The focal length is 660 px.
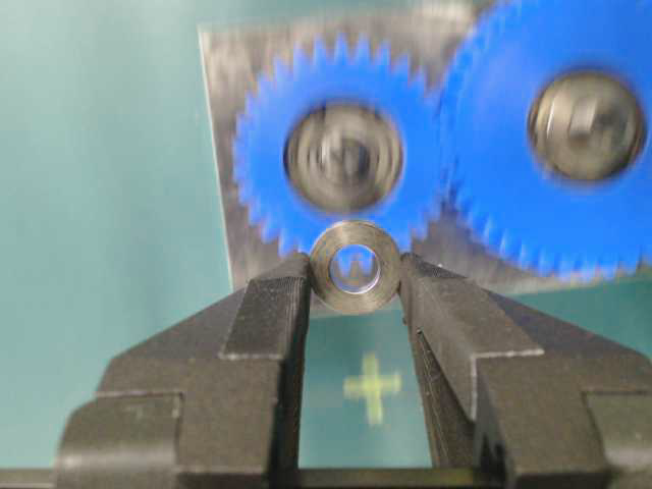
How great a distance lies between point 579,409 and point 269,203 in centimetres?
12.4

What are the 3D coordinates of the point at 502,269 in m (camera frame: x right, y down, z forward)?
(0.065, 0.005, 0.237)

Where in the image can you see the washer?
(355, 265)

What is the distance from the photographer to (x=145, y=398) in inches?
3.14

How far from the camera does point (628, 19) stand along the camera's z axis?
0.181 m

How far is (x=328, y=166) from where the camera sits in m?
0.186

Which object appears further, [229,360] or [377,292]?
[377,292]

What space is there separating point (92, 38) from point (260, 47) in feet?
0.231

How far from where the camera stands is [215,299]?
259mm

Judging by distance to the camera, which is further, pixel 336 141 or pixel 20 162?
pixel 20 162

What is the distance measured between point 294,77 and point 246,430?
130mm

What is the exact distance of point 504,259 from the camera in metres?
0.235

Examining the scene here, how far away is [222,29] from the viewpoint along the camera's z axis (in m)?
0.246

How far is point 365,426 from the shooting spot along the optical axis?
0.863ft

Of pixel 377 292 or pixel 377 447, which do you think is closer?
pixel 377 292

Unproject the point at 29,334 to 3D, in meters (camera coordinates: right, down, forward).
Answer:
(-0.116, 0.032, 0.261)

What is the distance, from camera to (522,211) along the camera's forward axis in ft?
0.617

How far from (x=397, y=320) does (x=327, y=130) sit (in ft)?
0.320
